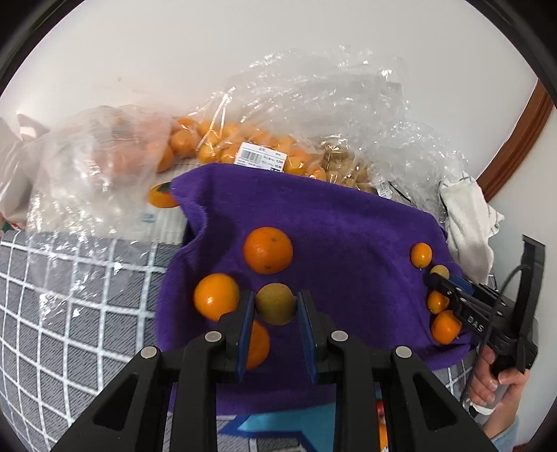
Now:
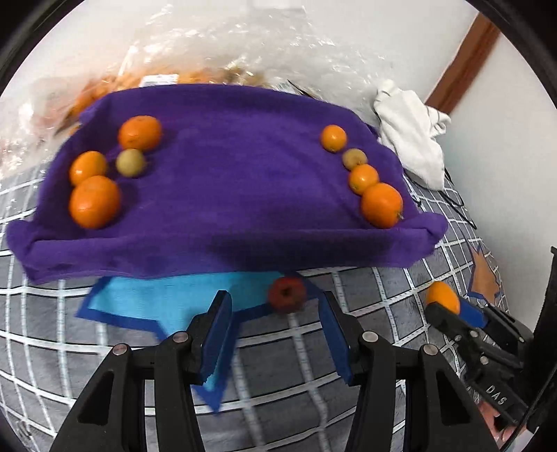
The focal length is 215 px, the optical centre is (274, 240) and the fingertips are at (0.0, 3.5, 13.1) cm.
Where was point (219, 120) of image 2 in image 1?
[329, 228]
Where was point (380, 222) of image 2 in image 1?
[443, 341]
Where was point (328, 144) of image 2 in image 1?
[418, 262]
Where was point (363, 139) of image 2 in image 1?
[439, 250]
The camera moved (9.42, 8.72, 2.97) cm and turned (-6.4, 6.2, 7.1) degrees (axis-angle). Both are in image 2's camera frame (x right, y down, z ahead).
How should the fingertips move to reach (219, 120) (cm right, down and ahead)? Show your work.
In image 1: (329, 228)
Lens distortion: too large to triangulate
Depth by eye ≈ 20.6 cm
Right of the camera ≈ -6.2 cm
Down from the camera ≈ -13.4 cm
From the fingertips = (right, down, depth) − fingertips = (-6.2, -13.4, 20.6) − (0.0, 3.5, 13.1) = (-6.2, -16.9, 7.5) cm
Would closing now pinch that exact spot? no
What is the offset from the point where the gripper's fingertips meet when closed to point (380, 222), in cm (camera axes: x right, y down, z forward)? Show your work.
In image 1: (443, 341)
Lens distortion: too large to triangulate
Depth by eye ≈ 17.2 cm
Right of the camera ≈ 9.3 cm
Down from the camera ≈ -1.7 cm
From the fingertips = (right, down, depth) − fingertips = (9.3, -1.7, 17.2) − (0.0, 3.5, 13.1) = (9.3, -5.2, 4.1) cm
Would closing now pinch that exact spot? no
